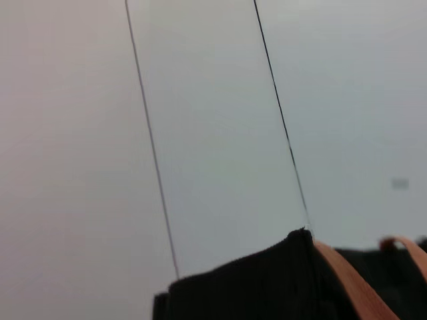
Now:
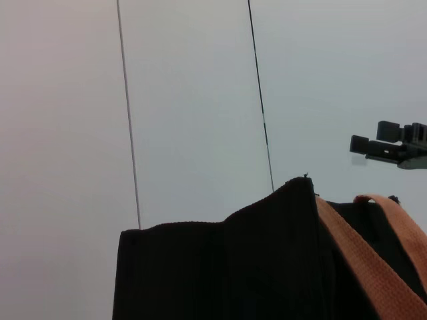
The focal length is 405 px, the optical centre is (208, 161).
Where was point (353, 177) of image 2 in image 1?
[396, 201]
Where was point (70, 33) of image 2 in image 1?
[90, 82]
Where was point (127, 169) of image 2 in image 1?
[159, 218]
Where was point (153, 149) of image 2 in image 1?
[183, 193]
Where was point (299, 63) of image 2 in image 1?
[322, 87]
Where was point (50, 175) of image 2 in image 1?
[81, 234]
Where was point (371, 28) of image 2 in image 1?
[395, 44]
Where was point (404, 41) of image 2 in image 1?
out of view
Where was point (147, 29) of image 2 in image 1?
[166, 69]
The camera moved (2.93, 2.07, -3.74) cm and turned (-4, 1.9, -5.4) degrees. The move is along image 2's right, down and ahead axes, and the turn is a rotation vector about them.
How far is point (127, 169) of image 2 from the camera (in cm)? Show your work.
In image 1: (159, 218)
Lens distortion: small
Corrected for the turn = (159, 218) rotated by (4, -1.9, 5.4) degrees = (142, 184)
Parallax in x = 142 - 127 = 15 px
Pixels from centre = 142 - 208 = -66 px
Depth = (focal length * move right - pixels from centre * move ahead) / parallax = (405 * 2.93 - (-66) * (-3.74)) / 15 = (1186.65 - 246.84) / 15 = 939.81 / 15 = 62.7 cm
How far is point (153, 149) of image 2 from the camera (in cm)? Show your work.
In image 1: (183, 193)
Lens distortion: small
Corrected for the turn = (183, 193) rotated by (4, -1.9, 5.4) degrees = (168, 162)
Parallax in x = 168 - 153 = 15 px
Pixels from centre = 168 - 208 = -40 px
Depth = (focal length * move right - pixels from centre * move ahead) / parallax = (405 * 2.93 - (-40) * (-3.74)) / 15 = (1186.65 - 149.6) / 15 = 1037.05 / 15 = 69.1 cm
